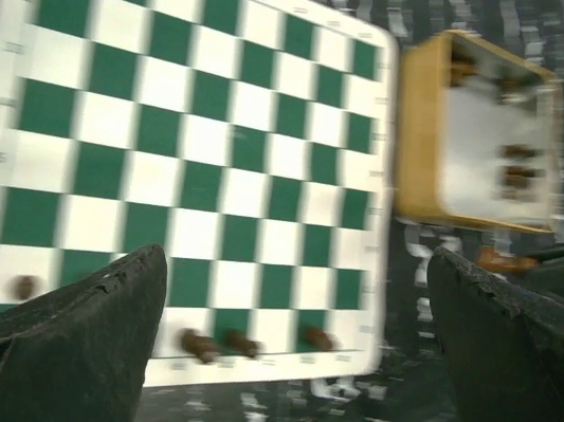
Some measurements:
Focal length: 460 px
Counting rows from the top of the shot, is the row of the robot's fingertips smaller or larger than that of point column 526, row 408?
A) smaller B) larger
A
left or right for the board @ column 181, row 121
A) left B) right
A
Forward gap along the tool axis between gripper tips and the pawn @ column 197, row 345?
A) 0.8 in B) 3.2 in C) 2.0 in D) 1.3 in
C
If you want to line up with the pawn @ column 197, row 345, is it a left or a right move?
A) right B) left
B
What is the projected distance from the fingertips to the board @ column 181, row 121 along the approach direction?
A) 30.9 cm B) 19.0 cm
B
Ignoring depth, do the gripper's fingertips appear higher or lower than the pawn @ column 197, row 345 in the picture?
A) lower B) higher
B
